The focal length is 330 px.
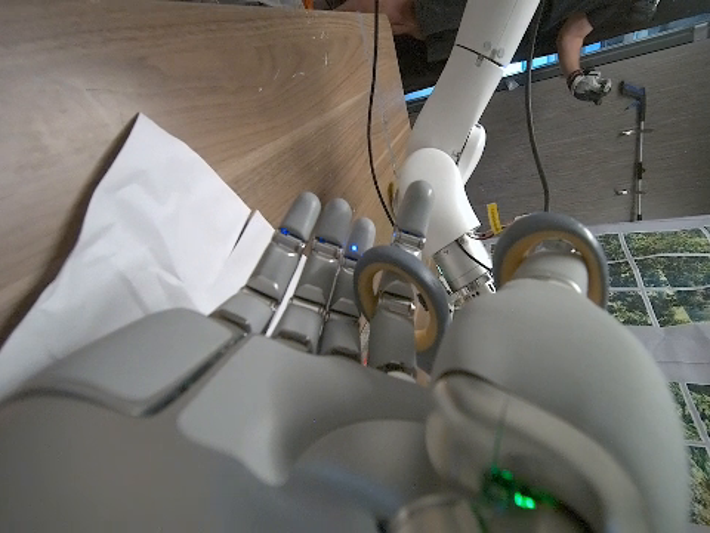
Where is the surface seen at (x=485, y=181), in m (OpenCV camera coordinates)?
(0.840, -0.497, 2.015)

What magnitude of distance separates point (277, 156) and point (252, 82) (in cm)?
6.5

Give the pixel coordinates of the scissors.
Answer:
[555, 228]

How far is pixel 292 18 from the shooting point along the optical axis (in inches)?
16.35

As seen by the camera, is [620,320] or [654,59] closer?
[620,320]

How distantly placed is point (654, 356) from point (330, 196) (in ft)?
2.372

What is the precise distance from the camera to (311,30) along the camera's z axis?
1.493 feet

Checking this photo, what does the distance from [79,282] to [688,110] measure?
225.9 cm

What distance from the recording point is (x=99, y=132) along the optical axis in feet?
0.715

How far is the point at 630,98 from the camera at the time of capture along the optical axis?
1.497 meters

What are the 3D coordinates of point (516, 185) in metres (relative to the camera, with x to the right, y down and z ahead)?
(1.013, -0.461, 1.946)

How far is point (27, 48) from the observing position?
19.3 cm

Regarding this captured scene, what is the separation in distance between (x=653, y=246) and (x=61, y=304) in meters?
1.202

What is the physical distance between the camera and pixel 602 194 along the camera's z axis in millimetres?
1738

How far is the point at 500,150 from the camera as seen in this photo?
6.220 feet

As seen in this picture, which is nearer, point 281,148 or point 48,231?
point 48,231

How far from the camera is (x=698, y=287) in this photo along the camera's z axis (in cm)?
68.5

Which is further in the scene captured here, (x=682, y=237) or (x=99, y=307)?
(x=682, y=237)

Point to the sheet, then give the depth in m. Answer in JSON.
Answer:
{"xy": [138, 252], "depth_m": 0.224}
